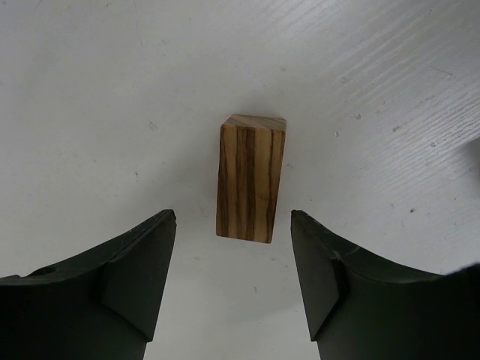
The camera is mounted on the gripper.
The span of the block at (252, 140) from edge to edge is 1.1 inches.
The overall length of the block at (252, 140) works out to 2.4 inches.
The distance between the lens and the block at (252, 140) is 5.1 inches.
